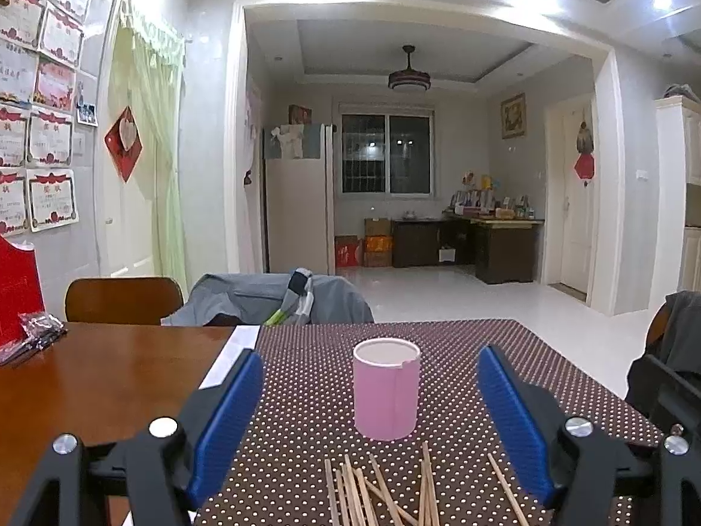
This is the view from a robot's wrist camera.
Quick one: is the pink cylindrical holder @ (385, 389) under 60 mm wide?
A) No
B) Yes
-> A
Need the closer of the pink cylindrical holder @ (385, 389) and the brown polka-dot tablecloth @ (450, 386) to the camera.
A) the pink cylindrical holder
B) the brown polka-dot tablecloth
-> A
